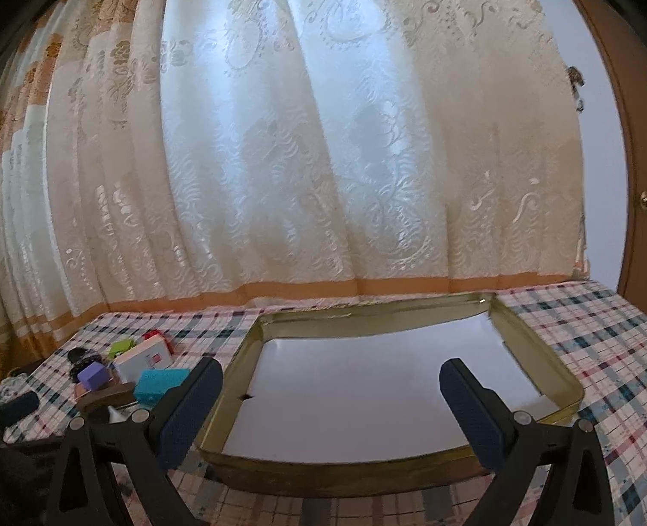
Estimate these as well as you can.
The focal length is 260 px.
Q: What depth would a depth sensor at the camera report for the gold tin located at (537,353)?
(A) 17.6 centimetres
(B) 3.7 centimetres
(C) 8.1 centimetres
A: (A)
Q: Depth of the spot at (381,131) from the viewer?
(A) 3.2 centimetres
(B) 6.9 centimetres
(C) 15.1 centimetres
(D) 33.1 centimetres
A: (D)
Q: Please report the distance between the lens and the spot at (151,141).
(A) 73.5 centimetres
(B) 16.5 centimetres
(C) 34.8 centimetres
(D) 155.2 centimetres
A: (C)
